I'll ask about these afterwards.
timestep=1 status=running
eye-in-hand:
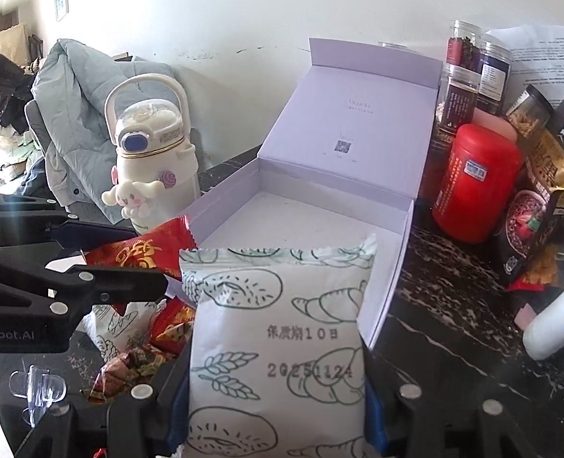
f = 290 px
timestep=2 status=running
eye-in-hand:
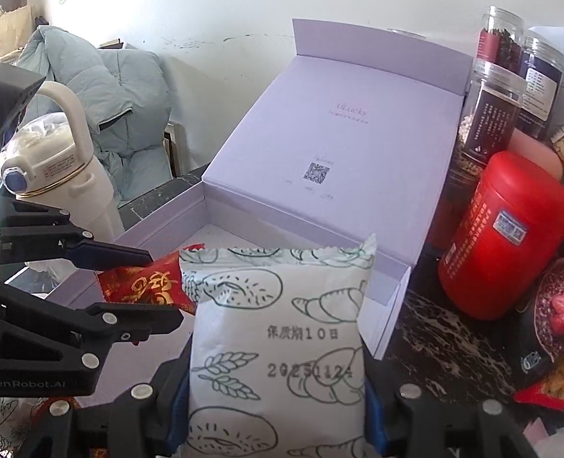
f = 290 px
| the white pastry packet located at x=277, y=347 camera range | 7.8 cm |
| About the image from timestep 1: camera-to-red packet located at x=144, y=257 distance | 14.5 cm |
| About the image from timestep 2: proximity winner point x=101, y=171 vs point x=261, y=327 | Point x=261, y=327 |
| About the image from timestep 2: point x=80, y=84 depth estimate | 56.2 cm |
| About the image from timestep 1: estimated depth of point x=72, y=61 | 60.1 cm |
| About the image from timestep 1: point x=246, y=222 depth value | 37.8 cm |
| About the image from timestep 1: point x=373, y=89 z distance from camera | 41.7 cm |
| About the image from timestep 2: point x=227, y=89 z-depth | 65.2 cm |
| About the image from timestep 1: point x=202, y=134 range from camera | 95.5 cm |
